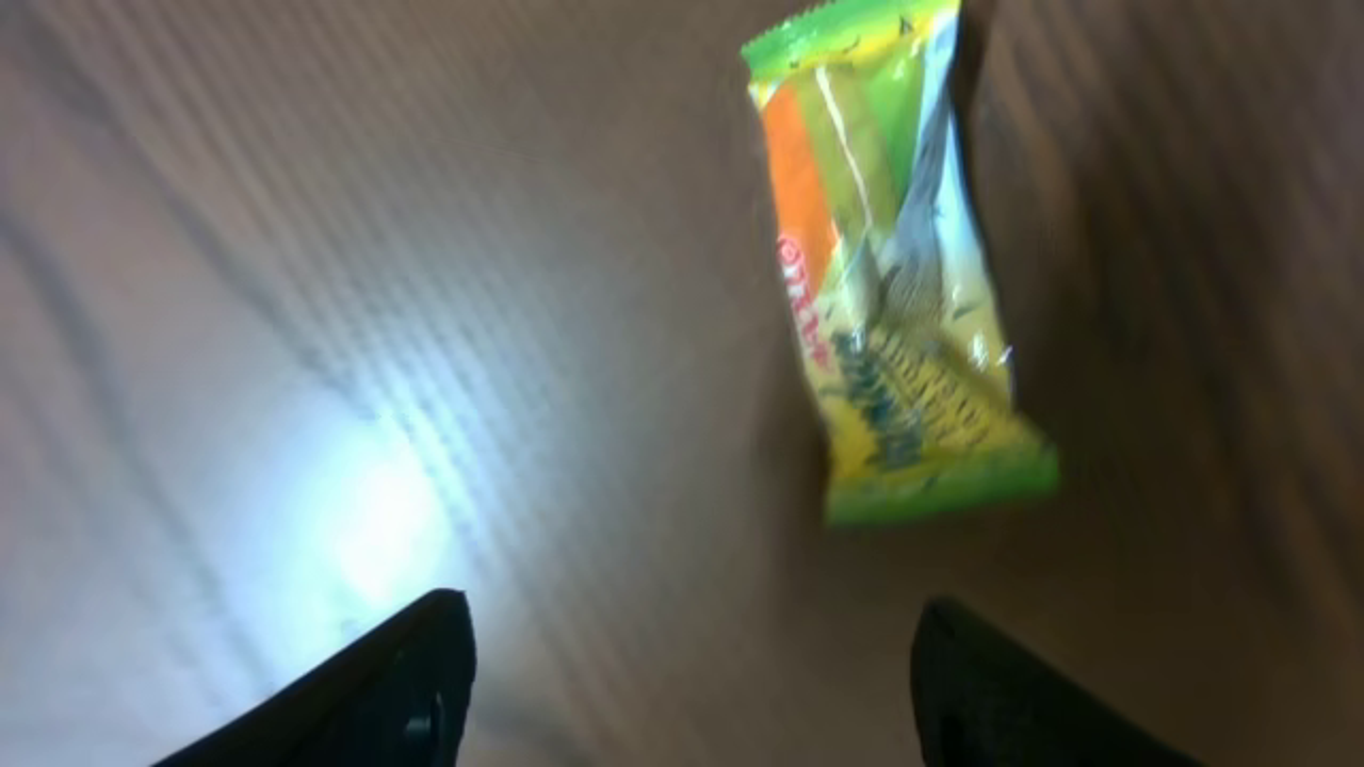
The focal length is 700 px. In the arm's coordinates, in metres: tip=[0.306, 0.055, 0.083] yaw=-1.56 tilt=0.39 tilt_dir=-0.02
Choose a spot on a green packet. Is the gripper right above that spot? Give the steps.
Green packet: pixel (896, 278)
Where the gripper would land: (679, 484)
Offset right in the picture ≈ 0.050 m
Offset up in the picture ≈ 0.055 m
Picture right, in the arm's axes = (cos(yaw), sin(yaw)) = (cos(-1.56), sin(-1.56)) = (0.011, -1.000)
Picture up, in the arm's axes = (-sin(yaw), cos(yaw)) = (1.000, 0.011)
Move = offset right × picture right + offset up × picture up = 0.050 × (0.011, -1.000) + 0.055 × (1.000, 0.011) = (0.056, -0.049) m
Target = tip + move = (0.306, 0.055) + (0.056, -0.049) = (0.362, 0.006) m
Length of the move = √(0.056² + (-0.049)²) = 0.074 m
Lined up (within 0.02 m)? 0.074 ≥ 0.02, so no
